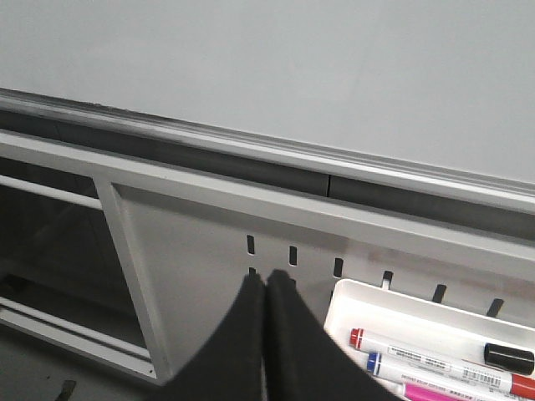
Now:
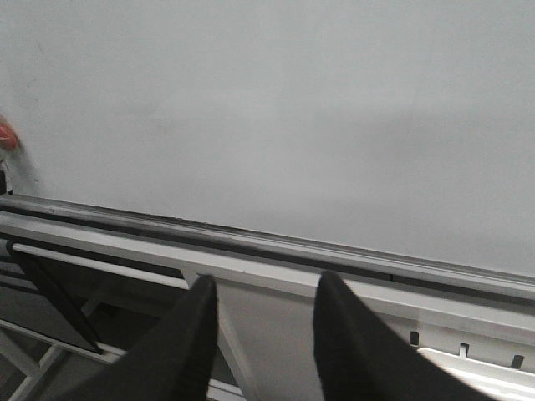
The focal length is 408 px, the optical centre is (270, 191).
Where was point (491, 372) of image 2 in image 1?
[412, 305]
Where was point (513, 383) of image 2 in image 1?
[433, 318]
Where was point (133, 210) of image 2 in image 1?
[44, 93]
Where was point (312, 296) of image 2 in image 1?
[237, 210]
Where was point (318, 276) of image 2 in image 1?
[246, 184]
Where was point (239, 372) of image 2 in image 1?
[149, 326]
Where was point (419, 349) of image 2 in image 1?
[340, 281]
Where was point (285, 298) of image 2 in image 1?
[208, 220]
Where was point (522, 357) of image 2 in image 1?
[443, 288]
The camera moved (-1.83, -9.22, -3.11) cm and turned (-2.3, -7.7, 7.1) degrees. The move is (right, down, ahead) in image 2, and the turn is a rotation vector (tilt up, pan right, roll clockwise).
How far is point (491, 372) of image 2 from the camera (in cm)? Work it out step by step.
Same point in image 1: (412, 305)
Lens distortion: small
Without the rotation = (412, 305) rotated by (2.3, 7.7, -7.1) degrees = (488, 271)
Disparity in y = 271 − 372 = -101 px
Pixels from centre = 271 − 191 = 80 px
Depth = (focal length × move down − pixels from centre × move ahead) / disparity = (408 × (-9.22) − 80 × (-3.11)) / (-101) = (-3761.76 − (-248.8)) / (-101) = -3512.96 / (-101) = 34.8 cm
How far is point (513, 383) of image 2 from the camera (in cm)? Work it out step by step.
Same point in image 1: (433, 318)
Lens distortion: small
Without the rotation = (433, 318) rotated by (2.3, 7.7, -7.1) degrees = (513, 283)
Disparity in y = 283 − 383 = -100 px
Pixels from centre = 283 − 191 = 92 px
Depth = (focal length × move down − pixels from centre × move ahead) / disparity = (408 × (-9.22) − 92 × (-3.11)) / (-100) = (-3761.76 − (-286.12)) / (-100) = -3475.64 / (-100) = 34.8 cm
